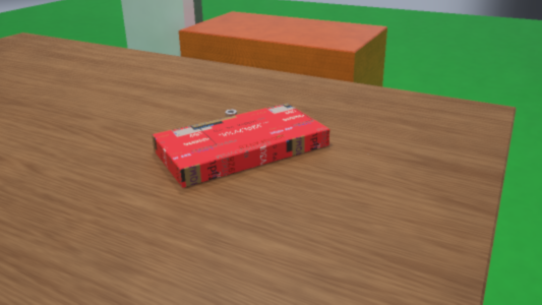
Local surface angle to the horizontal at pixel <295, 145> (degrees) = 90
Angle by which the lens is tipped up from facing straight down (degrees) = 62
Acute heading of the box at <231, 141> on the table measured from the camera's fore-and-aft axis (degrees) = 61
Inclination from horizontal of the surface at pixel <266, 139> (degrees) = 1
